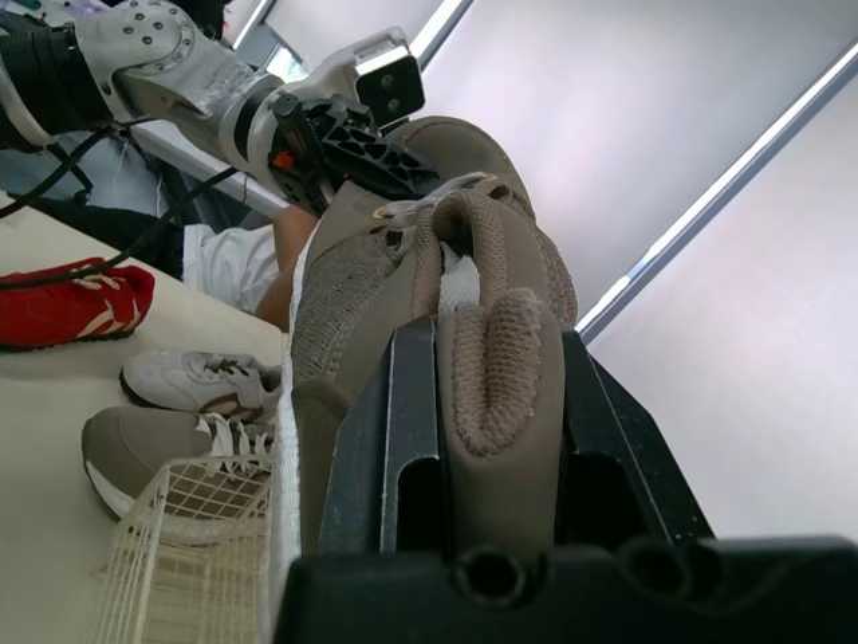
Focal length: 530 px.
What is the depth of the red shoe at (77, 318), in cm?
47.6
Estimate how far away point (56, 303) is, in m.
0.444
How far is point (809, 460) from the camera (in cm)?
75.5
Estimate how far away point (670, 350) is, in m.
0.935
